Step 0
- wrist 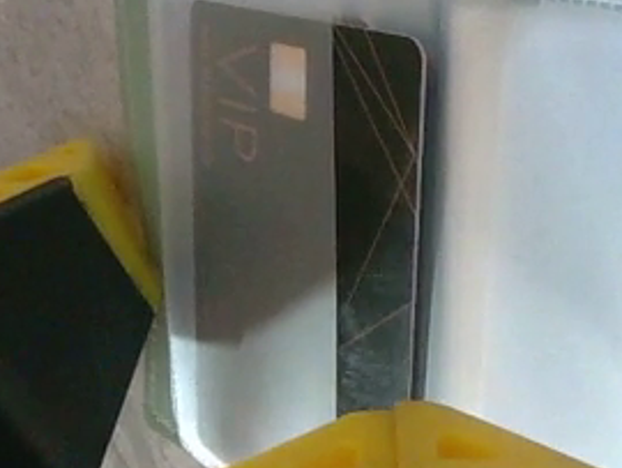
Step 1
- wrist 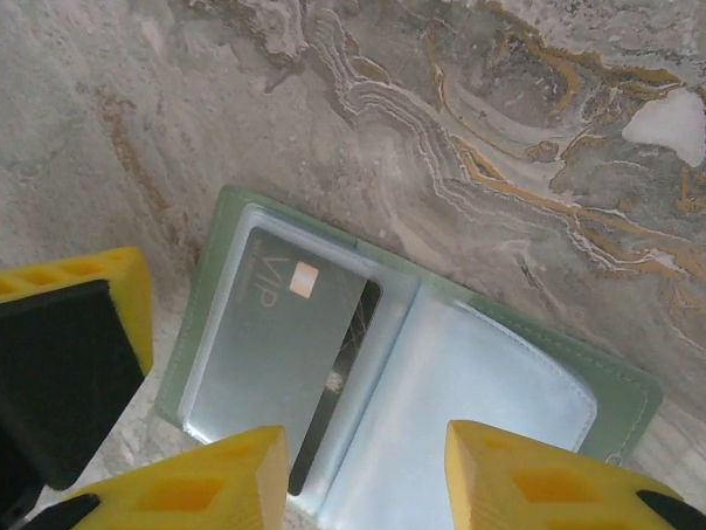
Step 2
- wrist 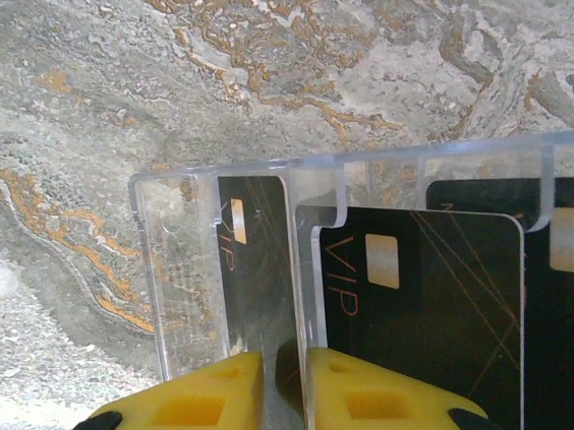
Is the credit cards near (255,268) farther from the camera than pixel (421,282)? Yes.
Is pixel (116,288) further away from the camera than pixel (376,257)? Yes.
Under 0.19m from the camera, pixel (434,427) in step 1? Yes.
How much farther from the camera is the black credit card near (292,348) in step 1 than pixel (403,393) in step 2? 0.092m.
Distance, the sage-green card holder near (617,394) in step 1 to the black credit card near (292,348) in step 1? 0.104m.
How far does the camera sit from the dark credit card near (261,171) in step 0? 0.156m.
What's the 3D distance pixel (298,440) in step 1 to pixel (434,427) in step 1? 0.050m.
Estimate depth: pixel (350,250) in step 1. 0.156m.
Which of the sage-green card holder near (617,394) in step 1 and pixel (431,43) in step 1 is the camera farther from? Pixel (431,43) in step 1.
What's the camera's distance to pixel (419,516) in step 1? 0.147m.
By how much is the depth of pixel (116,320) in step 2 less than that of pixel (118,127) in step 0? 0.060m.
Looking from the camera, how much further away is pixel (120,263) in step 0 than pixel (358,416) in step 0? 0.092m.
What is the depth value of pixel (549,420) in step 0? 0.120m.
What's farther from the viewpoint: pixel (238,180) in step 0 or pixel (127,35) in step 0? Pixel (127,35) in step 0.
